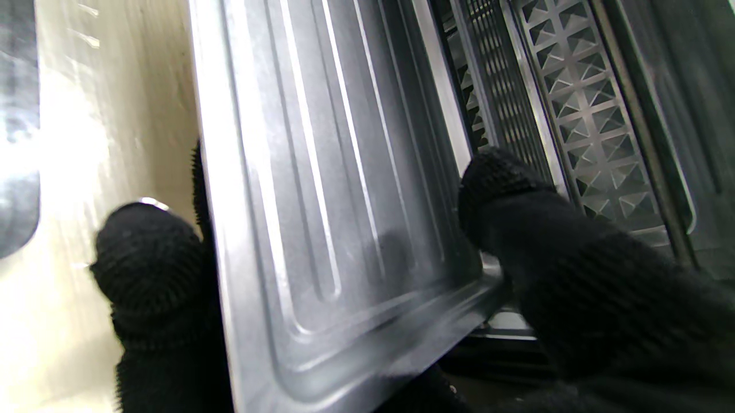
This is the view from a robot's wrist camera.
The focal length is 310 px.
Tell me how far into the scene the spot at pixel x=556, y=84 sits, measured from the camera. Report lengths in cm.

24 centimeters.

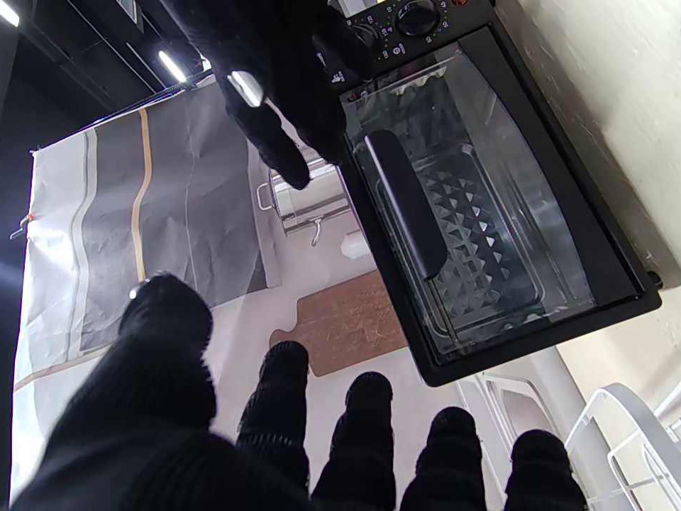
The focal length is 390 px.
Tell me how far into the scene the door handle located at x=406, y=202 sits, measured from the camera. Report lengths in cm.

30 centimeters.

